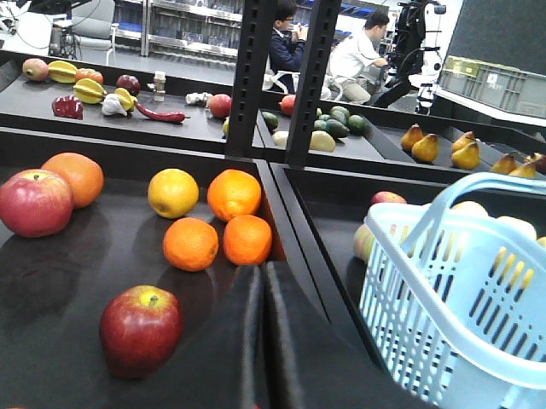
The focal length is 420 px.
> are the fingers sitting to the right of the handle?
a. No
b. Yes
a
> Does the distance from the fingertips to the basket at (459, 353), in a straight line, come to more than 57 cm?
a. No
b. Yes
a
